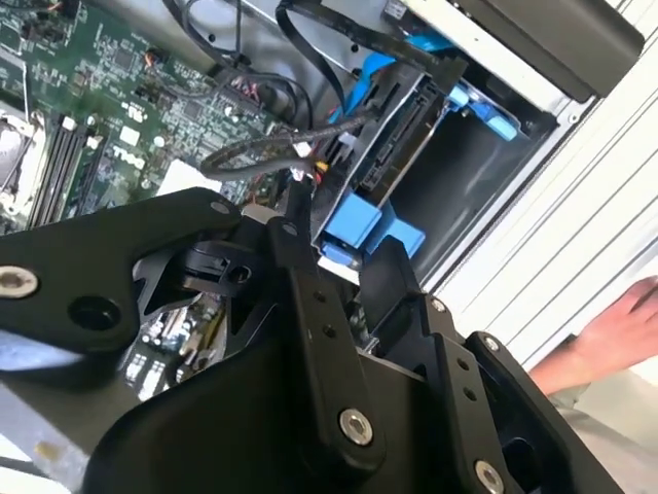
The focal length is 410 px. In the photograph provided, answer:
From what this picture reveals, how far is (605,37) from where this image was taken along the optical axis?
177 mm

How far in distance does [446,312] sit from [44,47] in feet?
1.176

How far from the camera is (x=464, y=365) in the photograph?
0.314 ft

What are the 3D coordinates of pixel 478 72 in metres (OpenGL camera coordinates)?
(0.073, 0.083, -0.194)

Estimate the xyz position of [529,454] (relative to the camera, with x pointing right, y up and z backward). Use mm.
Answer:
(46, -47, -91)

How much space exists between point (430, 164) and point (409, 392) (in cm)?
24.2

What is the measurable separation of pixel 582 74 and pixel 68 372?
21.8 centimetres

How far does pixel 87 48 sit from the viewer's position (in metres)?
0.311

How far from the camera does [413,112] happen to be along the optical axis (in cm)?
20.6

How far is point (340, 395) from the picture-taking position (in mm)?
69

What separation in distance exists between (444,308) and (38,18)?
358 millimetres

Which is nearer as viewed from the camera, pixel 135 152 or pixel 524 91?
pixel 524 91

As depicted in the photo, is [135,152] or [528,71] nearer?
[528,71]

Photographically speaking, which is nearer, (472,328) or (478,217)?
(478,217)

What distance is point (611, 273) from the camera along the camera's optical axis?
423 mm

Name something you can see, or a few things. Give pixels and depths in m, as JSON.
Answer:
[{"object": "flat silver-grey disk", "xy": [399, 139], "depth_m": 0.212}]

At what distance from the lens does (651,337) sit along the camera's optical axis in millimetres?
554

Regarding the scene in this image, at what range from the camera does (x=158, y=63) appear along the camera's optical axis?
1.025 ft
